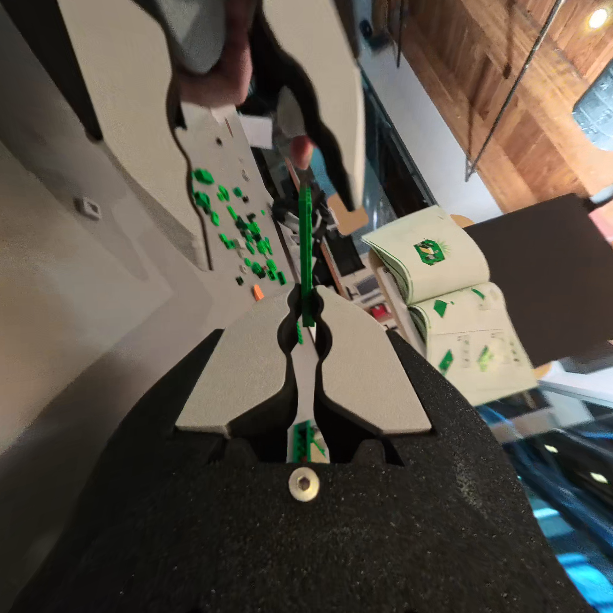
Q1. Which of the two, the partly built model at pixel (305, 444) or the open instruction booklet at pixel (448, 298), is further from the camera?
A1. The open instruction booklet.

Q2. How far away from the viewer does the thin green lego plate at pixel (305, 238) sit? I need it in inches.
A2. About 4.8 inches.

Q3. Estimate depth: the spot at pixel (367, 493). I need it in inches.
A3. About 1.9 inches.

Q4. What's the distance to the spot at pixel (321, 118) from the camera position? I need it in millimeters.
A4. About 106 millimeters.

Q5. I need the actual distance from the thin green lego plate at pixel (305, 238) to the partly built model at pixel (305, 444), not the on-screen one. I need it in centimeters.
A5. About 18.7 centimeters.

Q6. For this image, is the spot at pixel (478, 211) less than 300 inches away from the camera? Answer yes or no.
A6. Yes.

